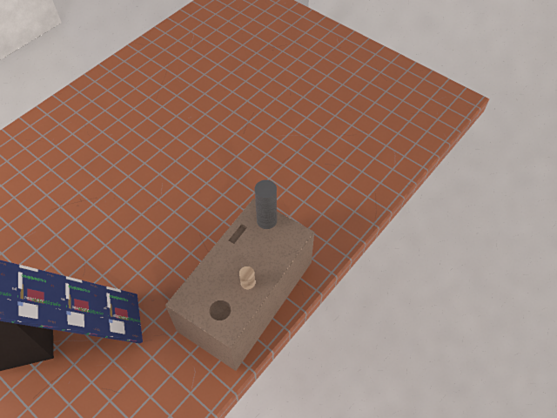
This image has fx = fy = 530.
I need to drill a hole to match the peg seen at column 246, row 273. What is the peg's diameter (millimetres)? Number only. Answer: 15
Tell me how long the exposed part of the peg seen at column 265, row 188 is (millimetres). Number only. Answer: 61
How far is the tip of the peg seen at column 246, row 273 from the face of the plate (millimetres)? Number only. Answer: 22
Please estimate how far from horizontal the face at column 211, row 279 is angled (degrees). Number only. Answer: 0
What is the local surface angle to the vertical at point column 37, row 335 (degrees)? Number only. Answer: 0
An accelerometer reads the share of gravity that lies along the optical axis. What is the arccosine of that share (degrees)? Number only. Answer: 34
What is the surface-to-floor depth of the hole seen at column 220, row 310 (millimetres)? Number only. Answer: 11
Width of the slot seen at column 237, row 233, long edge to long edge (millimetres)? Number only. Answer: 8
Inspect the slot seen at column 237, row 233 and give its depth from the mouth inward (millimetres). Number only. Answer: 5
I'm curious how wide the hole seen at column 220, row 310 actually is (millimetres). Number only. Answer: 22
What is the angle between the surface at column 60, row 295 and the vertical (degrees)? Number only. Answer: 37
